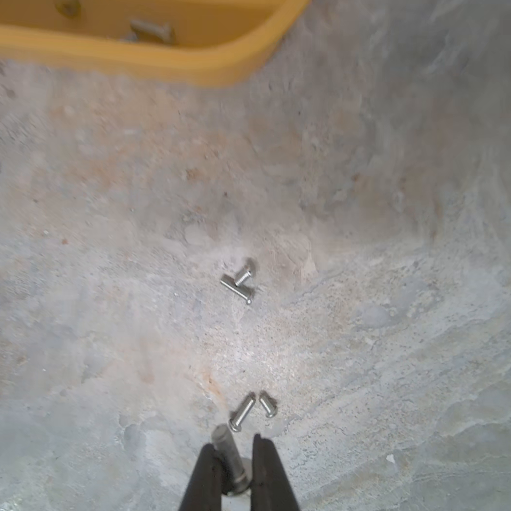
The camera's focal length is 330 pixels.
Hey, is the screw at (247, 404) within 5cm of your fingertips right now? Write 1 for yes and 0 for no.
0

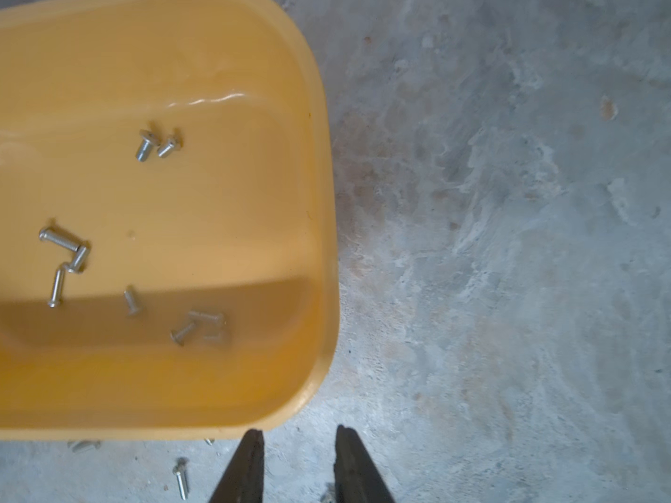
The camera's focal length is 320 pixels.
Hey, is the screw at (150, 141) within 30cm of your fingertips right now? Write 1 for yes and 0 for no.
1

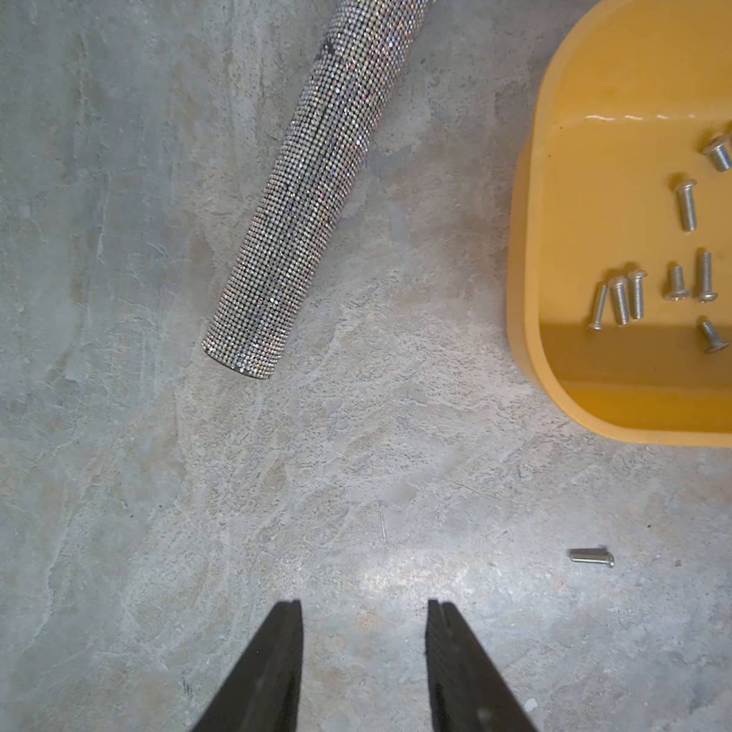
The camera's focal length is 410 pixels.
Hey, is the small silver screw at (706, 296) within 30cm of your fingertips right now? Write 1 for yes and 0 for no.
1

